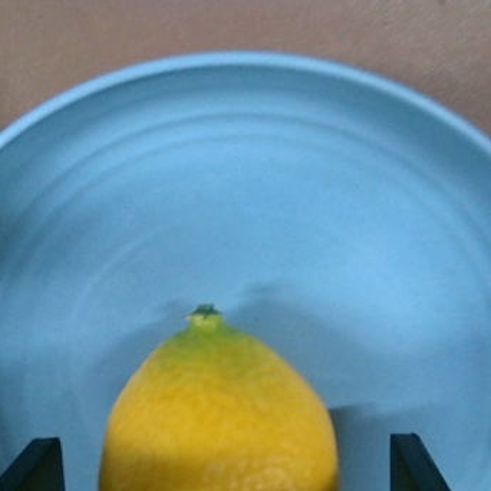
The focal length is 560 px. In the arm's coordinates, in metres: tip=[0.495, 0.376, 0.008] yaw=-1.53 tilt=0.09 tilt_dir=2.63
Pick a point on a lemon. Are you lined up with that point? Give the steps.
Lemon: pixel (218, 475)
Where the gripper would land: (232, 420)
Offset right in the picture ≈ 0.003 m
Offset up in the picture ≈ 0.020 m (as if seen from straight overhead; perspective puts the point's pixel below the landing spot)
Picture right, in the arm's axes = (cos(yaw), sin(yaw)) = (cos(-1.53), sin(-1.53)) = (0.041, -0.999)
Picture up, in the arm's axes = (-sin(yaw), cos(yaw)) = (0.999, 0.041)
Move = offset right * picture right + offset up * picture up = 0.003 * (0.041, -0.999) + 0.020 * (0.999, 0.041) = (0.020, -0.002) m
Goal = tip + move = (0.495, 0.376) + (0.020, -0.002) = (0.515, 0.374) m
Length of the move = sqrt(0.020^2 + (-0.002)^2) = 0.02010 m
Lined up (within 0.02 m)? 0.02010 >= 0.02, so no
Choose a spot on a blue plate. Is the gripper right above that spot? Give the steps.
Blue plate: pixel (297, 194)
Where the gripper would land: (232, 420)
Offset right in the picture ≈ 0.020 m
Offset up in the picture ≈ 0.073 m
Picture right, in the arm's axes = (cos(yaw), sin(yaw)) = (cos(-1.53), sin(-1.53)) = (0.041, -0.999)
Picture up, in the arm's axes = (-sin(yaw), cos(yaw)) = (0.999, 0.041)
Move = offset right * picture right + offset up * picture up = 0.020 * (0.041, -0.999) + 0.073 * (0.999, 0.041) = (0.074, -0.017) m
Goal = tip + move = (0.495, 0.376) + (0.074, -0.017) = (0.569, 0.359) m
Length of the move = sqrt(0.074^2 + (-0.017)^2) = 0.076 m
Lined up (within 0.02 m)? 0.076 >= 0.02, so no
